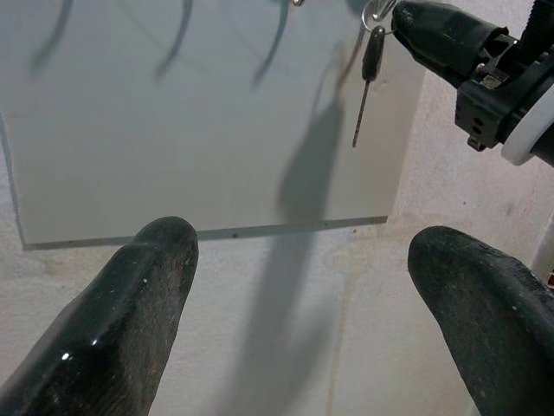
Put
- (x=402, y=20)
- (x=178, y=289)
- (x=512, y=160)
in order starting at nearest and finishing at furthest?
(x=178, y=289)
(x=512, y=160)
(x=402, y=20)

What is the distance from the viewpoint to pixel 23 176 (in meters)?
0.217

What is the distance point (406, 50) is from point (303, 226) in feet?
0.533

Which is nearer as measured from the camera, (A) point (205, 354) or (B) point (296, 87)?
(B) point (296, 87)

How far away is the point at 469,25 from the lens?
193 millimetres

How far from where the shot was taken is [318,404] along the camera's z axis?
43.1 cm

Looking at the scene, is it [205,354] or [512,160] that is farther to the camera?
[205,354]

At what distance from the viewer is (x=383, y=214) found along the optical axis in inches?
13.26

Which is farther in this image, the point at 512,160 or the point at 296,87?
the point at 296,87

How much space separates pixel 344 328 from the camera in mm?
389

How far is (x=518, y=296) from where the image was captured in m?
0.065

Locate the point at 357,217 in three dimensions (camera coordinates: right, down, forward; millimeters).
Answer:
(71, 8, 327)

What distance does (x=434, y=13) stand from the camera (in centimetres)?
21.0

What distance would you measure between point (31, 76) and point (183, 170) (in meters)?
0.101

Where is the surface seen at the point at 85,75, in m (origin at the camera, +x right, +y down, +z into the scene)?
(-0.115, -0.079, 0.206)

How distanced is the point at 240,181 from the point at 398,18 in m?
0.155

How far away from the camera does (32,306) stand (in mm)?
254

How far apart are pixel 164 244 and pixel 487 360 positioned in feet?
0.236

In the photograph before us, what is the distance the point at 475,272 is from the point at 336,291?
0.964 ft

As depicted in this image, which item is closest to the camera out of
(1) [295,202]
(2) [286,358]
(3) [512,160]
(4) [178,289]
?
(4) [178,289]

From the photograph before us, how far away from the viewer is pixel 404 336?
435 mm

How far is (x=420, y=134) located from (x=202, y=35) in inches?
7.88

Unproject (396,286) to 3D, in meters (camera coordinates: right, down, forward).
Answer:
(0.129, 0.085, 0.390)
